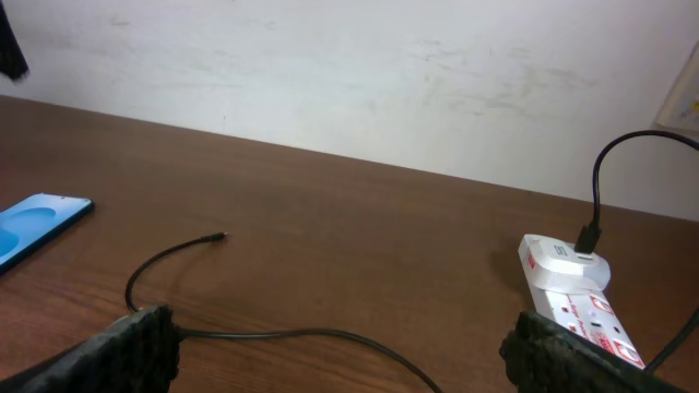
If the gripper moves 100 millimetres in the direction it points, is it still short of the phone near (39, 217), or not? Yes.
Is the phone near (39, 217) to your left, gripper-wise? Yes.
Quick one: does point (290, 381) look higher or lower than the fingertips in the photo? Lower.
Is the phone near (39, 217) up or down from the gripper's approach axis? Down.
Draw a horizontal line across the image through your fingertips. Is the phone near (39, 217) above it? Yes.
